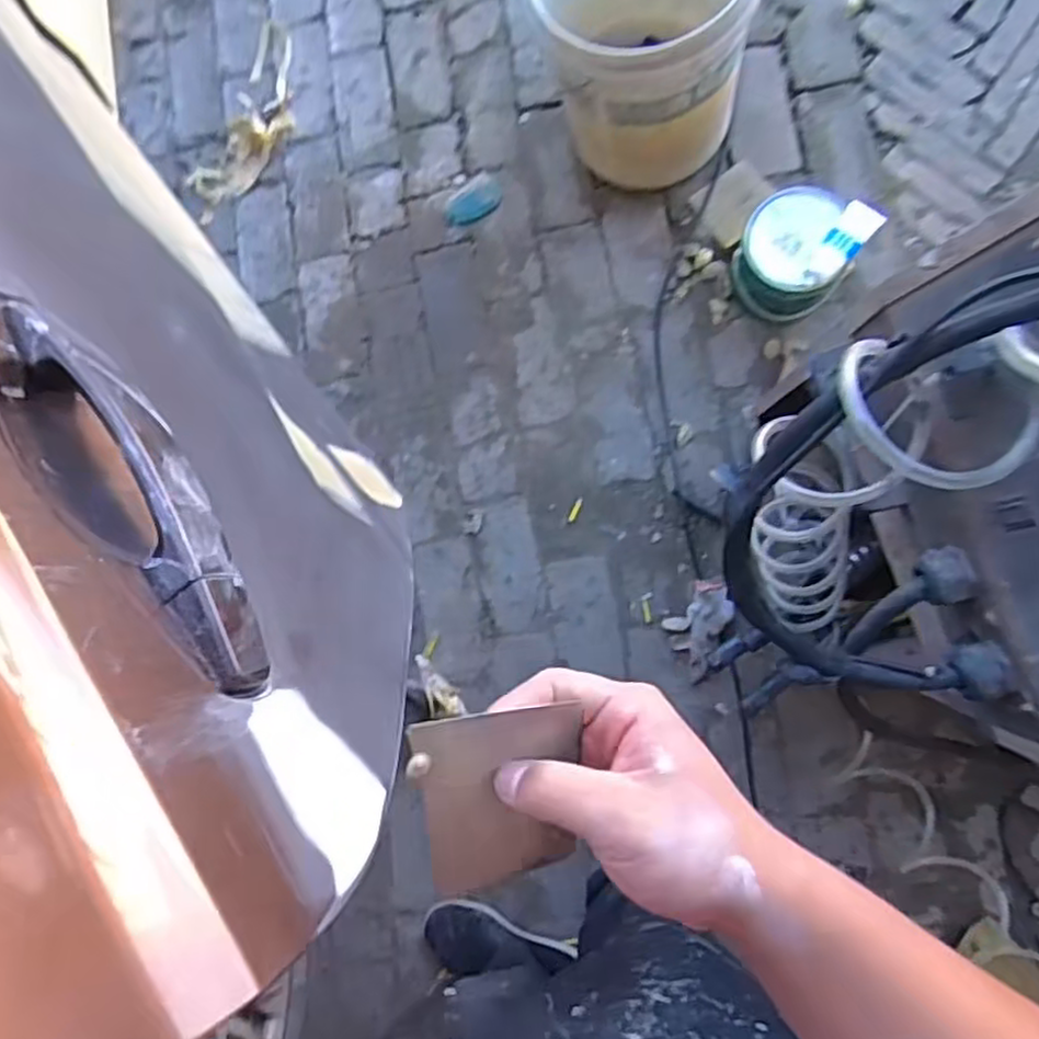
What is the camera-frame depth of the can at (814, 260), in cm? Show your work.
Opposite edges: (838, 196), (749, 312)
Physical span across the line of sight ≈ 22.3 cm
Span in the image = sqrt((838 - 749)^2 + (312 - 196)^2) = 146 px
Focal length ≈ 780 px
Depth = focal length * physical span / span in the image = 780 * 22.3 / 146 = 119.1 cm
